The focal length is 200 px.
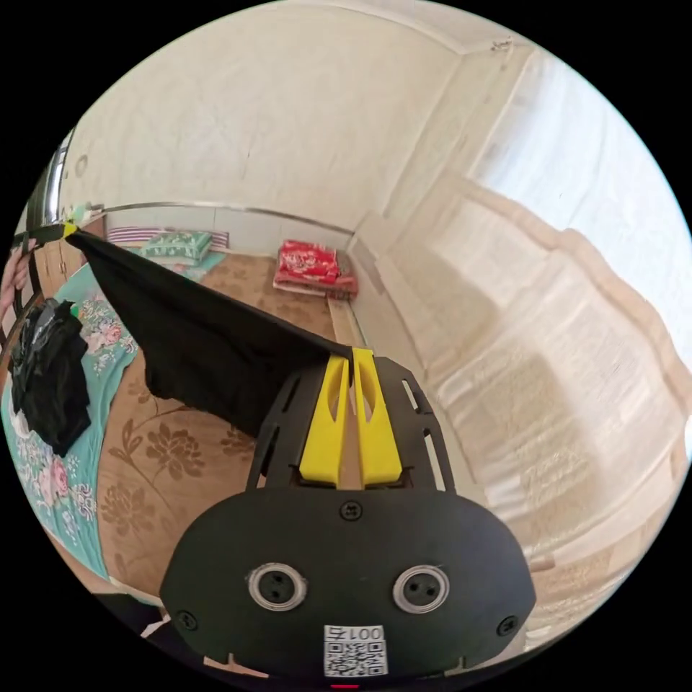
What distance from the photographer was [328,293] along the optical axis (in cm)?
116.7

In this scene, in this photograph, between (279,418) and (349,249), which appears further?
(349,249)

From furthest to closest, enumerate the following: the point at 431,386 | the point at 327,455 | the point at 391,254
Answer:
the point at 391,254, the point at 431,386, the point at 327,455

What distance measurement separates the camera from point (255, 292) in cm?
99.2

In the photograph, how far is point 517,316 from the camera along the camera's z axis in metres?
0.424

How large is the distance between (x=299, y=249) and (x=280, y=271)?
28.5 cm

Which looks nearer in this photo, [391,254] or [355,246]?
[391,254]

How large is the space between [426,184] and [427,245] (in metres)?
0.471

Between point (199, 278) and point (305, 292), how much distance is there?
2.052 ft

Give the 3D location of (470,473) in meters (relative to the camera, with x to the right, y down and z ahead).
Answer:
(0.338, 0.331, 0.438)

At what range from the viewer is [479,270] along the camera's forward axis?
55.7 centimetres

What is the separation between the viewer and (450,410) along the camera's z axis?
0.538m

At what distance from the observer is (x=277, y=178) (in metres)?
0.965

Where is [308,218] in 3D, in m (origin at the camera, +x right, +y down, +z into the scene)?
(-0.274, -0.942, 1.229)

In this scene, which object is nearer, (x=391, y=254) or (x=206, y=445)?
(x=206, y=445)

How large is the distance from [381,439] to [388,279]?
0.973m

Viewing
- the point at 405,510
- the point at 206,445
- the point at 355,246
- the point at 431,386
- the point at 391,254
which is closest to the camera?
the point at 405,510

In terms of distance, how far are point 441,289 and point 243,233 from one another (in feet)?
4.394

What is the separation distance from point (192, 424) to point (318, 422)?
61.9 cm

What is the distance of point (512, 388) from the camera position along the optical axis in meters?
0.401

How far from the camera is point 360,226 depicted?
133.8 cm

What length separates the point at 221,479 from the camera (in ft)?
1.331

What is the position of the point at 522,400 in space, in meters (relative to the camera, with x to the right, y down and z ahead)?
(0.423, 0.115, 0.370)
